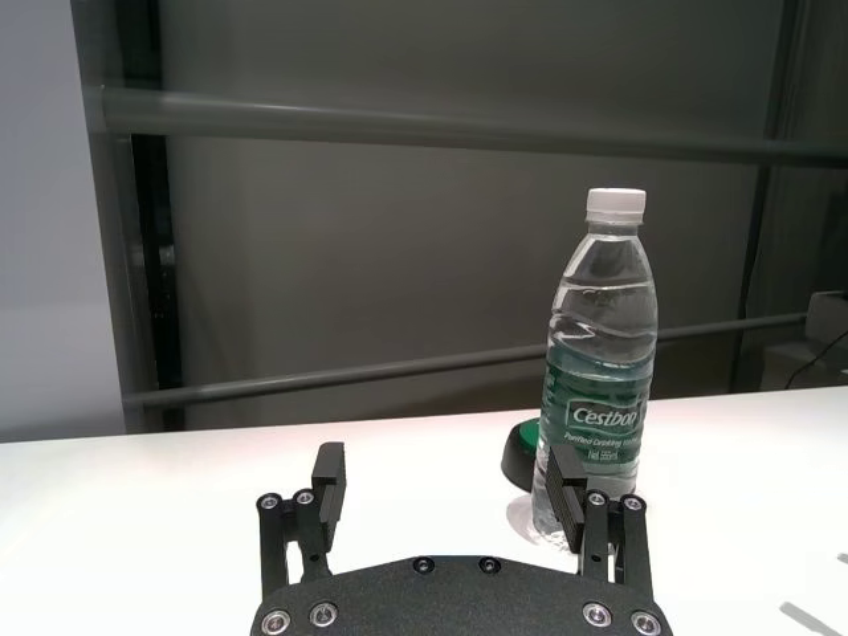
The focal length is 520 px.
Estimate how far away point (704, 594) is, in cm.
29.8
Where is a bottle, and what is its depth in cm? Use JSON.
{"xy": [602, 330], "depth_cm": 29.1}
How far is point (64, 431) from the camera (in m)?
0.481
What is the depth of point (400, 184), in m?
0.918
